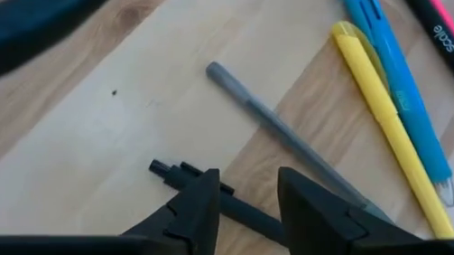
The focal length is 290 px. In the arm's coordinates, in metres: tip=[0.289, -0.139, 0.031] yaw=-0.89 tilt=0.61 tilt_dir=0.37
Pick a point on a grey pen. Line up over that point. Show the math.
Grey pen: pixel (287, 141)
Spot straight below the gripper: (227, 187)
Error right in the image: about 0.034 m
Error up in the image: about 0.024 m
Image right, in the arm's axes = (cos(yaw), sin(yaw)) = (cos(-0.89), sin(-0.89)) = (0.629, -0.777)
Image up, in the arm's axes = (-sin(yaw), cos(yaw)) = (0.777, 0.629)
Move = error right * image right + error up * image up = 0.034 * (0.629, -0.777) + 0.024 * (0.777, 0.629) = (0.040, -0.011) m
Goal = tip + move = (0.289, -0.139) + (0.040, -0.011) = (0.329, -0.150) m
Length of the move = sqrt(0.040^2 + (-0.011)^2) = 0.041 m
Lined up before the move (within 0.02 m)? 0.041 >= 0.02, so no
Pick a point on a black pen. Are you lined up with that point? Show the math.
Black pen: pixel (231, 203)
Spot straight below the gripper: (227, 187)
Error right in the image: about 0.002 m
Error up in the image: about -0.008 m
Image right, in the arm's axes = (cos(yaw), sin(yaw)) = (cos(-0.89), sin(-0.89)) = (0.629, -0.777)
Image up, in the arm's axes = (-sin(yaw), cos(yaw)) = (0.777, 0.629)
Move = error right * image right + error up * image up = 0.002 * (0.629, -0.777) + (-0.008) * (0.777, 0.629) = (-0.005, -0.007) m
Goal = tip + move = (0.289, -0.139) + (-0.005, -0.007) = (0.284, -0.146) m
Length of the move = sqrt((-0.005)^2 + (-0.007)^2) = 0.009 m
Lined up (within 0.02 m)? 0.009 < 0.02, so yes
